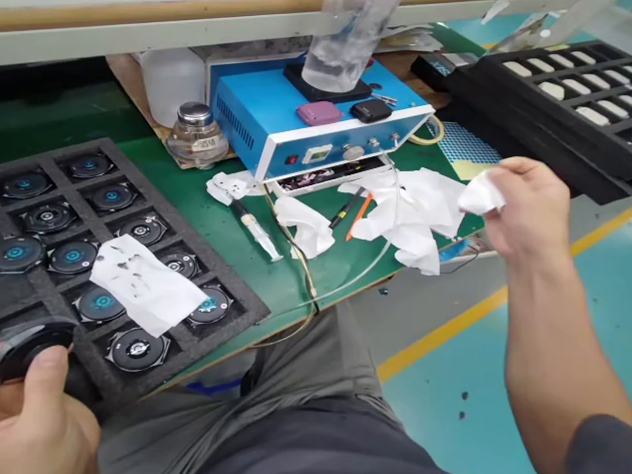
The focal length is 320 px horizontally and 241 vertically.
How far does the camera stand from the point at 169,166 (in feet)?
1.408

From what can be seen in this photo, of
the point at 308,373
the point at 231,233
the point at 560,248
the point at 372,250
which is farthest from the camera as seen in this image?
the point at 308,373

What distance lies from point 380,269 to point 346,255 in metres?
0.048

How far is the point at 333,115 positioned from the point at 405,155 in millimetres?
267

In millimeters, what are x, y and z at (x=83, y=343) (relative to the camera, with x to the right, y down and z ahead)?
(-208, 127, 278)

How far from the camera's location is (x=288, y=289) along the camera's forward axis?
407mm

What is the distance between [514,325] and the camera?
376mm

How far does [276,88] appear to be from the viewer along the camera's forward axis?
36.7cm

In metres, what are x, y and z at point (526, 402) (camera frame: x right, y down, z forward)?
(0.197, 0.205, 0.365)

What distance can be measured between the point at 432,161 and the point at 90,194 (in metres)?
0.542

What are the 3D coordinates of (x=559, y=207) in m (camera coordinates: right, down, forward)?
(0.222, -0.038, 0.331)

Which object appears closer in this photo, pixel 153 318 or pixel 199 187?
pixel 153 318

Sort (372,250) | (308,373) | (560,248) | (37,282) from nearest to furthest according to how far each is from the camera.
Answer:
(37,282) < (560,248) < (372,250) < (308,373)

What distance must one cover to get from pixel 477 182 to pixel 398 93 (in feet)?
0.649

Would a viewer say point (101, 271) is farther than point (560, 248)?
No

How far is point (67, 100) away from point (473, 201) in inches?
24.07

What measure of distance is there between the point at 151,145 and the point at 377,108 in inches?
12.59

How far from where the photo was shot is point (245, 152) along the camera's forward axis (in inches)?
15.94

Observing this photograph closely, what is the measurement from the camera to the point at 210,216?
0.409m

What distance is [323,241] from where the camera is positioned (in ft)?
1.387

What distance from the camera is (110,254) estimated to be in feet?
1.024

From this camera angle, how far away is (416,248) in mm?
462
